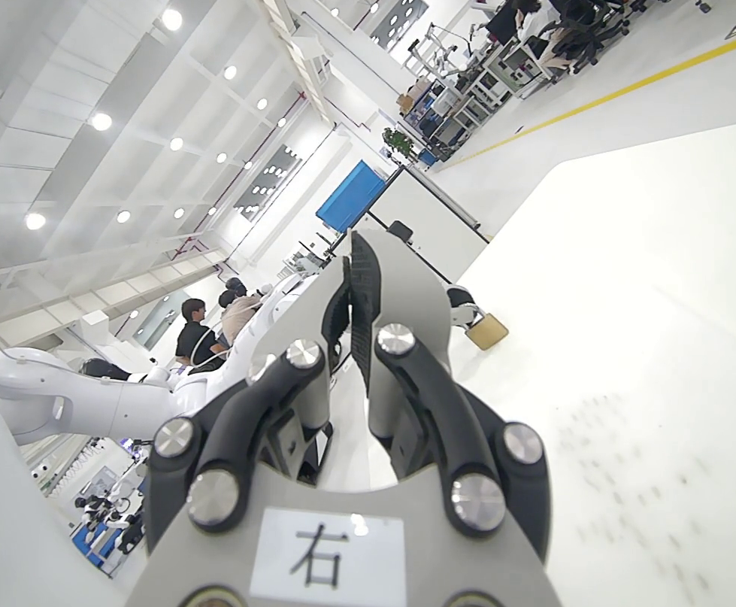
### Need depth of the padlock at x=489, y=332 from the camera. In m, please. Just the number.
0.48

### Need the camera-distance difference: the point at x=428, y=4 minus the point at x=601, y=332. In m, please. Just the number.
5.01

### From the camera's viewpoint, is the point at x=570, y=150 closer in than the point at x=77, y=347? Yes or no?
Yes.

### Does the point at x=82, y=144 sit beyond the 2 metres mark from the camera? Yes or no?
Yes.

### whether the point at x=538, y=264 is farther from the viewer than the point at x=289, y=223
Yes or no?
No.

